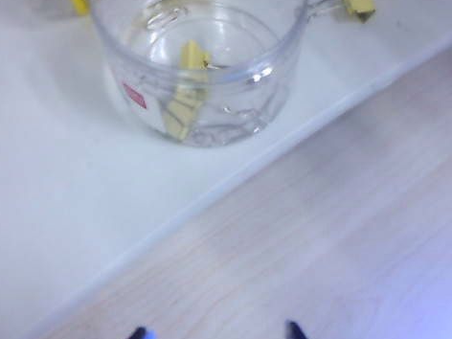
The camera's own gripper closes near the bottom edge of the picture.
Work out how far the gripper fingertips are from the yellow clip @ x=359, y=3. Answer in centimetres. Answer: 22.7 centimeters.
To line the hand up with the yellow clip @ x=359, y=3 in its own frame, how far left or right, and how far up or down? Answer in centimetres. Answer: 6.6 centimeters right, 3.6 centimeters up.
